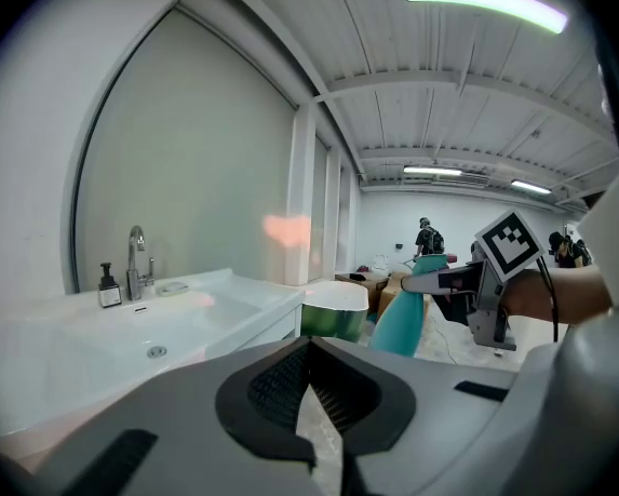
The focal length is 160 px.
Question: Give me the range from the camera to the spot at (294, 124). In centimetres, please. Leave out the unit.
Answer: 166.1

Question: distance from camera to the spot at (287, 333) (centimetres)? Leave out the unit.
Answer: 58.8

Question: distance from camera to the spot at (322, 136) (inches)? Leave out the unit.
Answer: 91.5

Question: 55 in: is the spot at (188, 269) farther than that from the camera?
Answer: no

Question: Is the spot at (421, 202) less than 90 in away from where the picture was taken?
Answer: no

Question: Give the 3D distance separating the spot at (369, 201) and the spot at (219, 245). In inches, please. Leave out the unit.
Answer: 169.3

